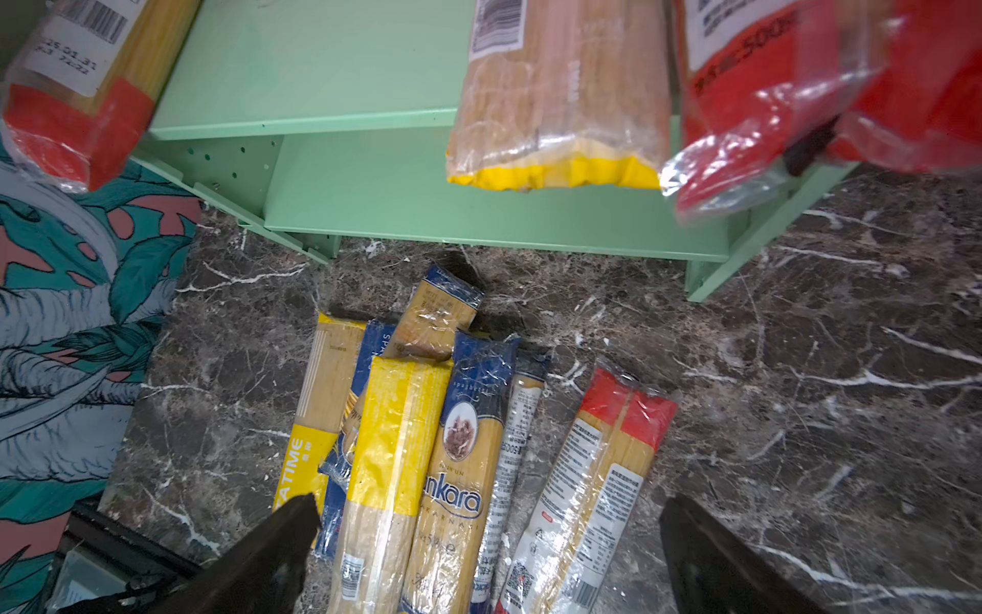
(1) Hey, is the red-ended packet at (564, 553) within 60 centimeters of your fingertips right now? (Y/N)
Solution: Y.
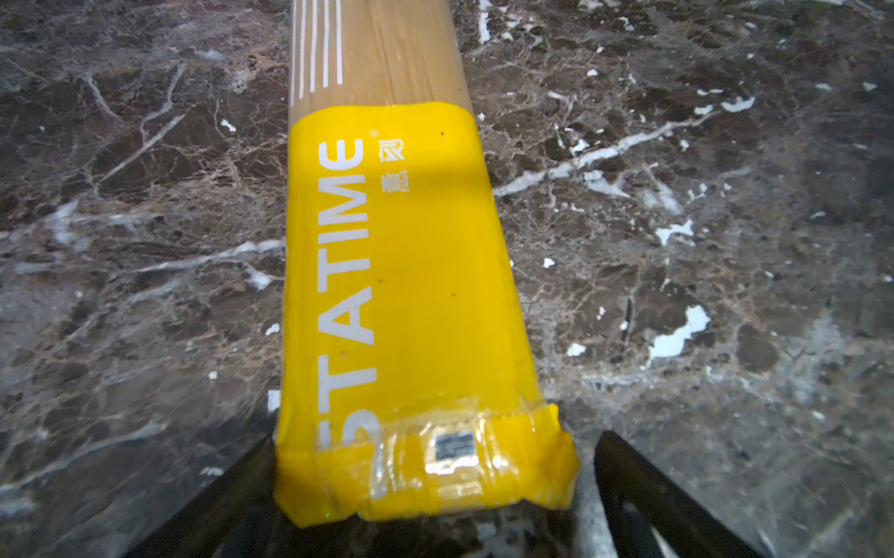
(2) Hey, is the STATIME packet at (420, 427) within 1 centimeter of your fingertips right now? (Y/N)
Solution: N.
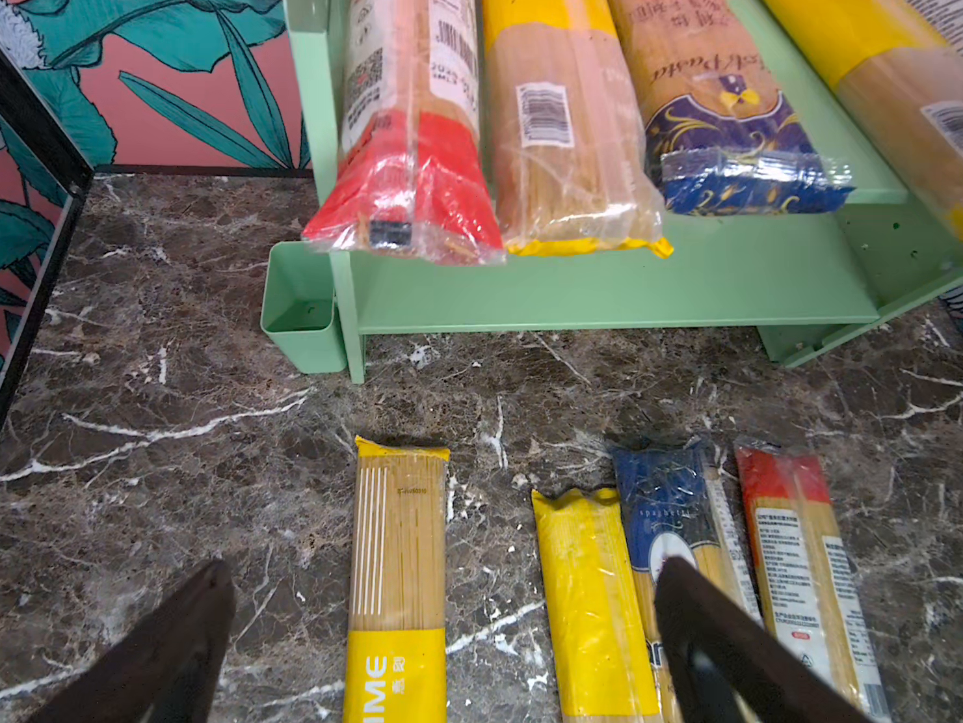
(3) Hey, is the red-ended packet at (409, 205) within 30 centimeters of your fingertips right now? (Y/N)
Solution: Y.
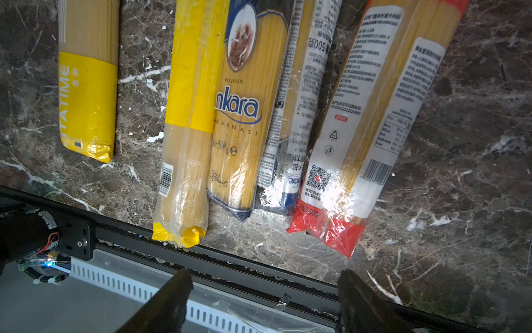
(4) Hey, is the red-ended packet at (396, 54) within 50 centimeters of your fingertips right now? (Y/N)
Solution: Y.
